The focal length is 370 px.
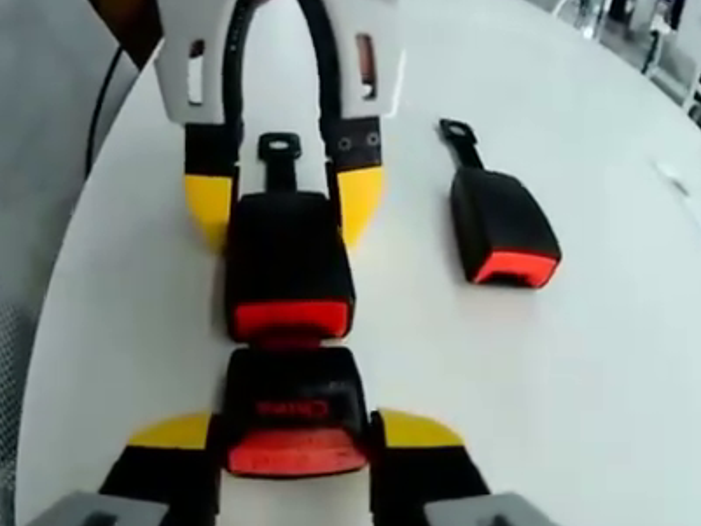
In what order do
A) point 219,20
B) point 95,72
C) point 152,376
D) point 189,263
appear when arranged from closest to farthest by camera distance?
1. point 219,20
2. point 152,376
3. point 189,263
4. point 95,72

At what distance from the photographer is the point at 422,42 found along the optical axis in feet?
1.375

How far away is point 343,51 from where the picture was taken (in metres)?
0.127

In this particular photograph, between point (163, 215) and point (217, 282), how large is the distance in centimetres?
5.9

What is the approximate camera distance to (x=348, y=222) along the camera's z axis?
16.9cm

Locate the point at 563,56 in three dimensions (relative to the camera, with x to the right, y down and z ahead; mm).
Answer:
(437, -383, 549)

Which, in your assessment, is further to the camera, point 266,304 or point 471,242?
point 471,242

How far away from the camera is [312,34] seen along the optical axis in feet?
0.436

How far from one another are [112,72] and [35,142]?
12.7cm

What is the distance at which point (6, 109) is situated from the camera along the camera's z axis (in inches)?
5.86

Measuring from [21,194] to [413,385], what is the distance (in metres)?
0.256

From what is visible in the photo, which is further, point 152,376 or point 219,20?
point 152,376

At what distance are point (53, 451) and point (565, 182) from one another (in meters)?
0.372

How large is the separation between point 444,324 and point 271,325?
0.083 meters

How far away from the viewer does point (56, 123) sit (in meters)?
0.200

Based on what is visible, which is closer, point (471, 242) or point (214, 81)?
point (214, 81)

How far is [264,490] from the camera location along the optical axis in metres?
0.117

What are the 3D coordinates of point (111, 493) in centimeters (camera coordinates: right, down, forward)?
(-4.7, 5.0, 5.4)

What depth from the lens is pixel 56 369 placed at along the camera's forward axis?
125 mm

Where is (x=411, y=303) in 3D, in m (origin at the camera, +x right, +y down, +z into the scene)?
(0.030, 0.019, 0.176)

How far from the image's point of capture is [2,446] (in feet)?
0.332

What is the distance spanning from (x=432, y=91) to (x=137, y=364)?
1.074ft

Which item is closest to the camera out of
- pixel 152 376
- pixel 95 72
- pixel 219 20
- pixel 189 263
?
pixel 219 20
